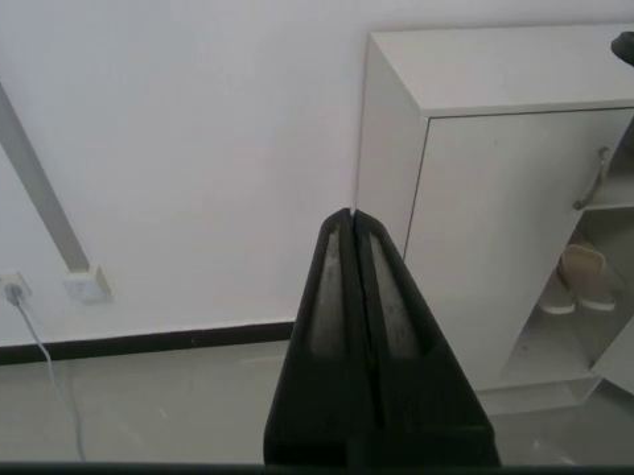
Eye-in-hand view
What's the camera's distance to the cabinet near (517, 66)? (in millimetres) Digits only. 521
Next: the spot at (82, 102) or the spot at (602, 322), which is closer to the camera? spot at (82, 102)
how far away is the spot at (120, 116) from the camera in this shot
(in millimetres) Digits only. 687
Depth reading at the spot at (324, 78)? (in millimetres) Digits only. 685
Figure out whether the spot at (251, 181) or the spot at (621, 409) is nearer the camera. spot at (251, 181)
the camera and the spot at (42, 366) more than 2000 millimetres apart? No
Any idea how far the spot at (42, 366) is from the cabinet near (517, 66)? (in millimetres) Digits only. 1177
